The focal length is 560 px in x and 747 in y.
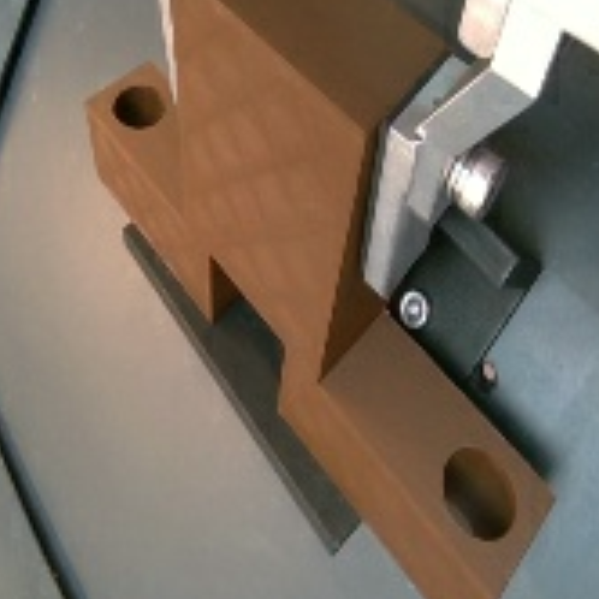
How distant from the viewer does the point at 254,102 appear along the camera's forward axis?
0.124 m

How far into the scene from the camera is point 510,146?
0.604 ft

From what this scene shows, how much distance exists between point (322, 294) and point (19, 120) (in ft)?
0.823

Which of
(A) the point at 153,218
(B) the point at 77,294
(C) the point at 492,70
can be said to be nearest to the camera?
(C) the point at 492,70

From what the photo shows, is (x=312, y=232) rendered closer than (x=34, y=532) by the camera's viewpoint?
Yes

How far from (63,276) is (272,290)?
0.181m

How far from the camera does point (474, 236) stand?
142 millimetres

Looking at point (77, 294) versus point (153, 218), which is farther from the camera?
point (77, 294)

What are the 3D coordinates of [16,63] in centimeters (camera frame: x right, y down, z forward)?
(-16.5, -10.3, 31.3)

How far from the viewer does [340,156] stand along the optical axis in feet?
0.365

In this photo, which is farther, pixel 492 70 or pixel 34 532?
pixel 34 532

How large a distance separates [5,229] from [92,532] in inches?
5.55

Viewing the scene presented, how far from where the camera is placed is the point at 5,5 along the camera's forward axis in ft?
0.960

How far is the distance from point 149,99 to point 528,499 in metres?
0.164

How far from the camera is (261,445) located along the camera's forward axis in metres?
0.188

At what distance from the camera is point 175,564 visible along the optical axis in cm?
25.3

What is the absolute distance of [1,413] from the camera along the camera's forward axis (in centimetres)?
31.8

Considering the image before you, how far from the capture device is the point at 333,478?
17.5 centimetres

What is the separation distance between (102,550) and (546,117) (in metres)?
0.242

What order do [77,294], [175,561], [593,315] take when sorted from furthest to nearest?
[77,294] > [175,561] > [593,315]

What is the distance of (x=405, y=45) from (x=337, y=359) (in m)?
0.069

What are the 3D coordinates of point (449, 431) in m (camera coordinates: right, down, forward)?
(0.041, 0.027, 0.158)

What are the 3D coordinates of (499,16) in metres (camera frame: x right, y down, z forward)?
(0.033, -0.035, 0.095)
